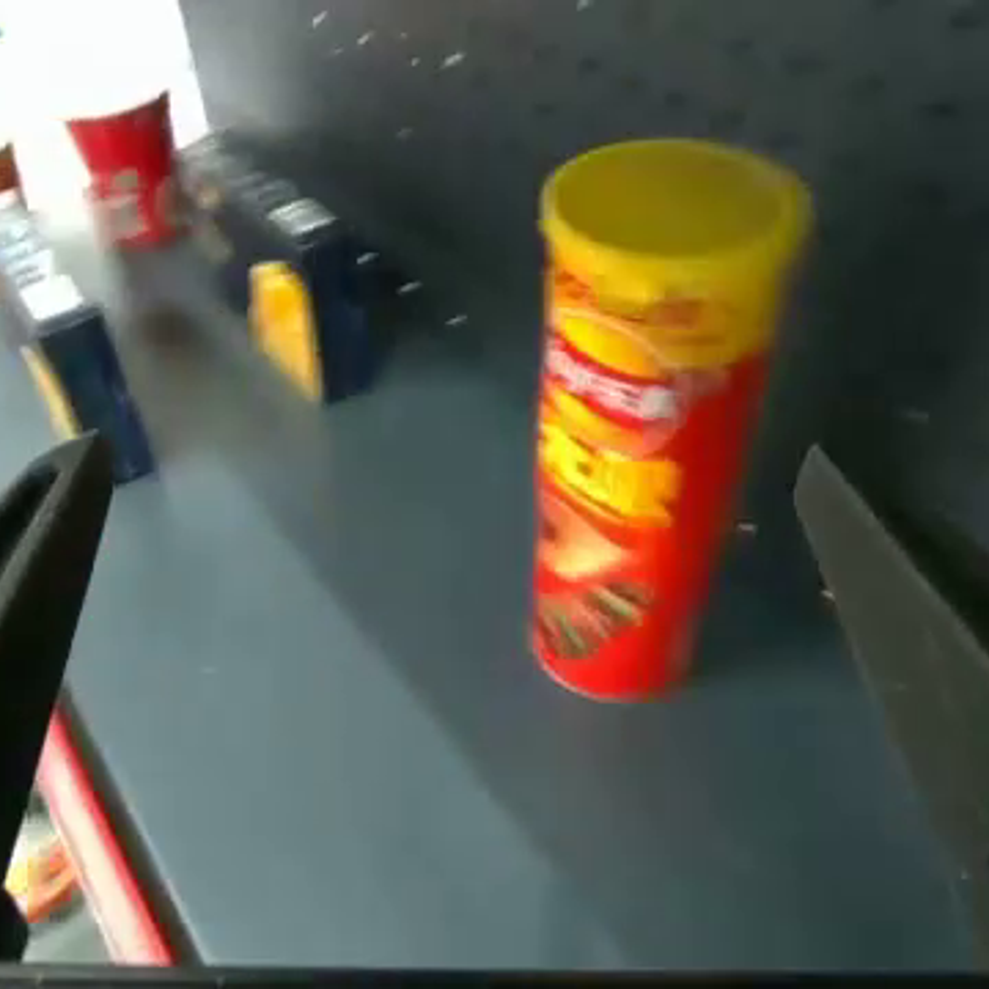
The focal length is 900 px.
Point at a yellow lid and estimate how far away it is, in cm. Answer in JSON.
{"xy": [671, 210], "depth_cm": 24.5}
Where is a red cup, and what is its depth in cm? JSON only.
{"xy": [122, 141], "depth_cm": 60.2}
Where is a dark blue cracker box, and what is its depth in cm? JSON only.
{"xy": [67, 355], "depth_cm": 42.4}
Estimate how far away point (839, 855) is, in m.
0.326
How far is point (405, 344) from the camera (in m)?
0.549
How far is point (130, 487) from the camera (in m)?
0.484
